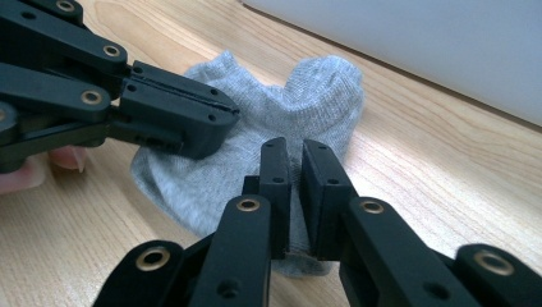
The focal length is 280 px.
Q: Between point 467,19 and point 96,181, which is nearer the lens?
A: Point 467,19.
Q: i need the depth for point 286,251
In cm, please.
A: I'd say 7.8 cm.
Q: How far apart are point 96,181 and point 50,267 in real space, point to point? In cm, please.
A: Close to 3.9 cm.
